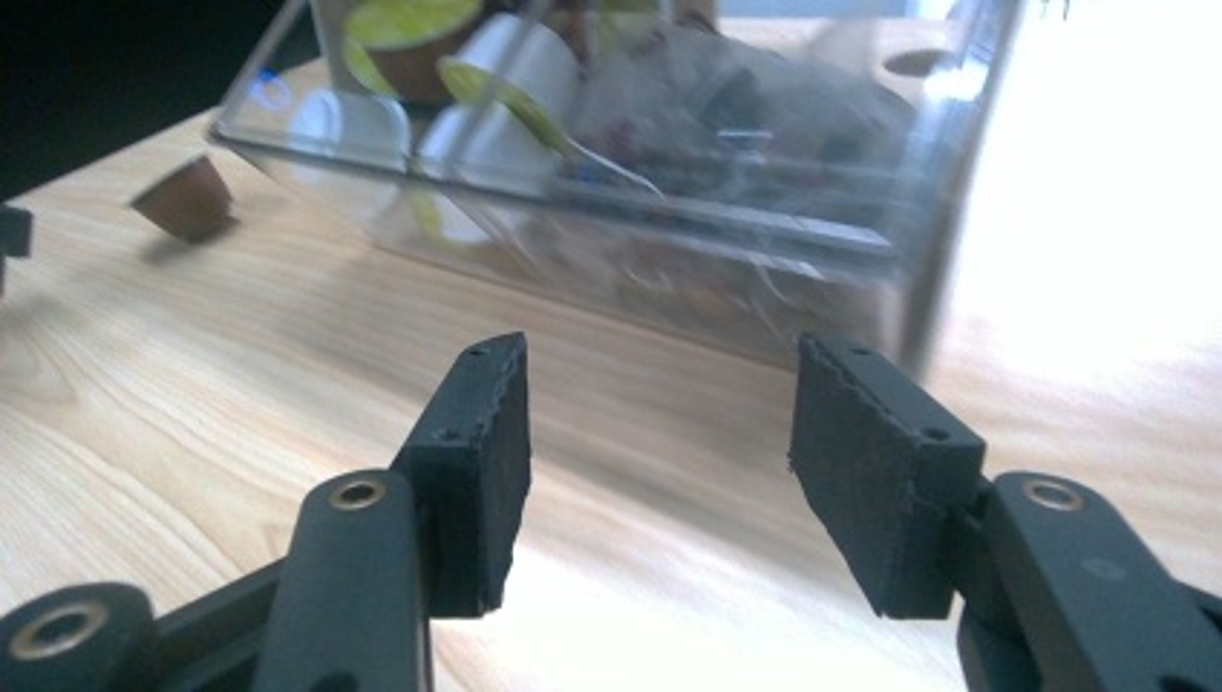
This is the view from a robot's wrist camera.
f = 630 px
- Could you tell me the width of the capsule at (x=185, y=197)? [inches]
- I'd put it at 1.6 in.
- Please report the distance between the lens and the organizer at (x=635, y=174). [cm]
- Depth: 17.0 cm.
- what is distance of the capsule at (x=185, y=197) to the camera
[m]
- Estimated at 0.338 m.
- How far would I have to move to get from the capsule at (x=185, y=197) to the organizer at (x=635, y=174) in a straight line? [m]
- That's roughly 0.293 m.
